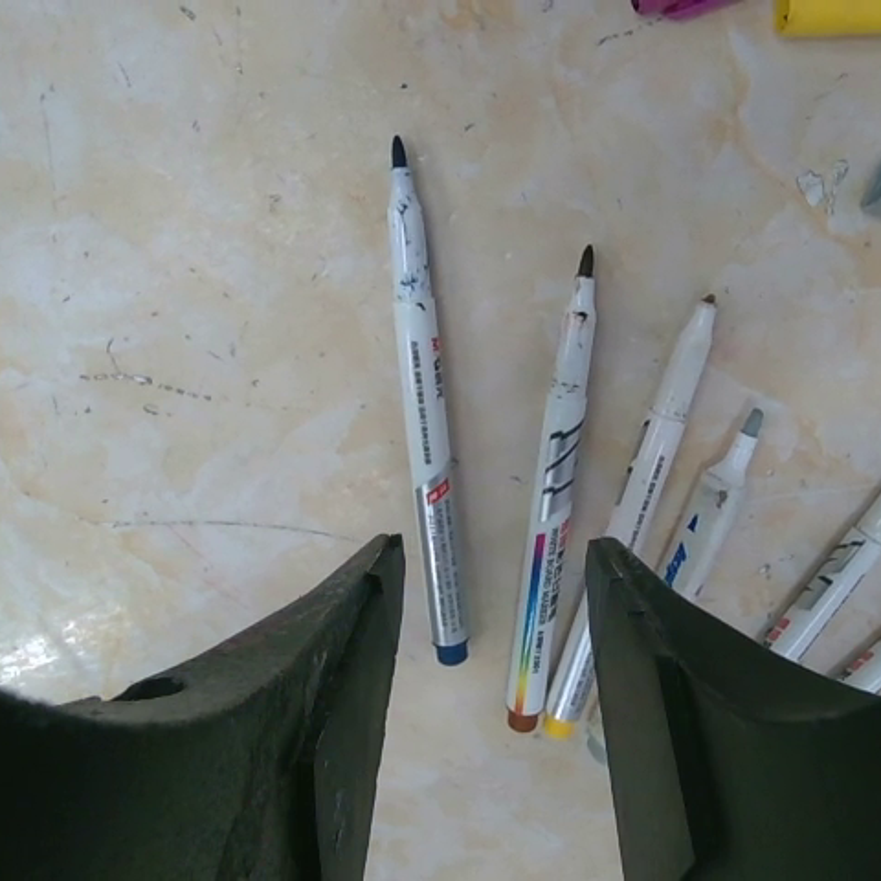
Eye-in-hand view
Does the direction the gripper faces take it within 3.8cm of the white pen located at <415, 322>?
Yes.
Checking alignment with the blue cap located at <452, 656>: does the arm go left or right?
Left, as far as I can tell.
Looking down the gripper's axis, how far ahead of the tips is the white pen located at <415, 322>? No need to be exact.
Close to 5cm.
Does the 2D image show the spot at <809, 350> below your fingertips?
No.
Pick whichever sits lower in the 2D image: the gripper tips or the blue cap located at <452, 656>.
The blue cap located at <452, 656> is lower in the 2D image.
